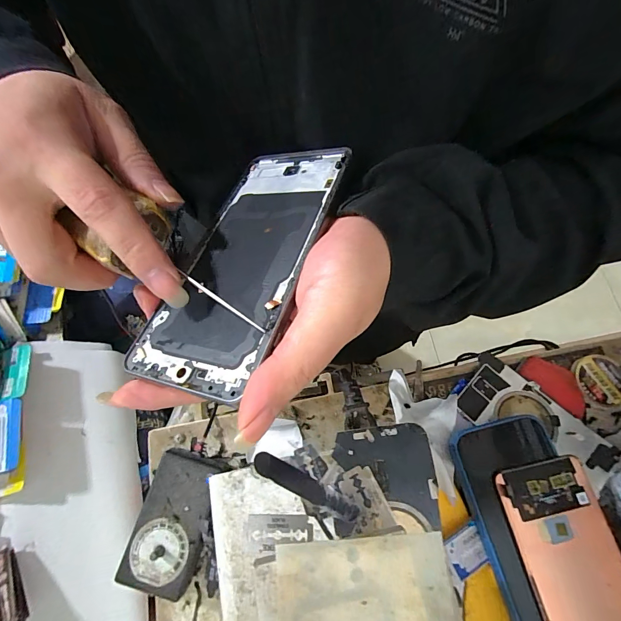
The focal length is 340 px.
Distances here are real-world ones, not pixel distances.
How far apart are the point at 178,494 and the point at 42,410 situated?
1.991 feet

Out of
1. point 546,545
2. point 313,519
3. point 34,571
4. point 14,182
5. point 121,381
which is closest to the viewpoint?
point 14,182

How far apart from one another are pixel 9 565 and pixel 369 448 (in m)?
0.738

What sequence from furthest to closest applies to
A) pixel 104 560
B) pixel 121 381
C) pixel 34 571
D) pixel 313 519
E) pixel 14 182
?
pixel 121 381 → pixel 104 560 → pixel 34 571 → pixel 313 519 → pixel 14 182

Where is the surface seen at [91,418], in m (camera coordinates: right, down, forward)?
(-0.468, 0.231, 0.731)

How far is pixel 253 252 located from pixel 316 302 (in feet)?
0.204

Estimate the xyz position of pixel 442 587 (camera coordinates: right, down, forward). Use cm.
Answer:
(6.0, 12.7, 15.7)

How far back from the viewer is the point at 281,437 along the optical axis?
292mm

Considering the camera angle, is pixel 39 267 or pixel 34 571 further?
pixel 34 571

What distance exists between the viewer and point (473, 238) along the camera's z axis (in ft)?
0.554

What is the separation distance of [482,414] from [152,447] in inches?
11.36

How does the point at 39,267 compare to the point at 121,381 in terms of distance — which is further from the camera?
the point at 121,381

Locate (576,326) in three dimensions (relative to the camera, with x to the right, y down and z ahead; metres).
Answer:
(0.979, 0.060, 1.270)

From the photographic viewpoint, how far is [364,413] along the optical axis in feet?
0.836

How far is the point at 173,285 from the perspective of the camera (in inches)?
6.19

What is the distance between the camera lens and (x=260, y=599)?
15.5 cm

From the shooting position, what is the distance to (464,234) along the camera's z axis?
168 mm

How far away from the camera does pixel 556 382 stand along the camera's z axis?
30.8 cm

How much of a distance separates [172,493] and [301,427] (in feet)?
0.361

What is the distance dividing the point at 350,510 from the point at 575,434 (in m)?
0.218

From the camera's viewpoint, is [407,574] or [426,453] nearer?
[407,574]

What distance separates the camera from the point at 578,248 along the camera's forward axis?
0.684 ft

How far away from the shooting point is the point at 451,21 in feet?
0.485
